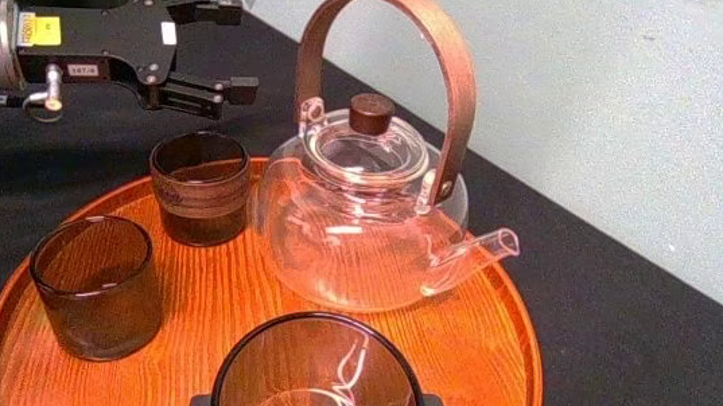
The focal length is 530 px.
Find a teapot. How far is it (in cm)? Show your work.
Location: (361, 205)
Endpoints: (324, 2), (404, 305)
Size in the image = √((404 − 324)² + (305 − 2)²) = 313 px
Real size ≈ 18.3 cm
Depth = focal length × real size / size in the image = 530 × 18.3 / 313 = 31.0 cm
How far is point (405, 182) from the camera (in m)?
0.31
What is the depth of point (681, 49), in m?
0.35
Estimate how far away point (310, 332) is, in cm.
19.1
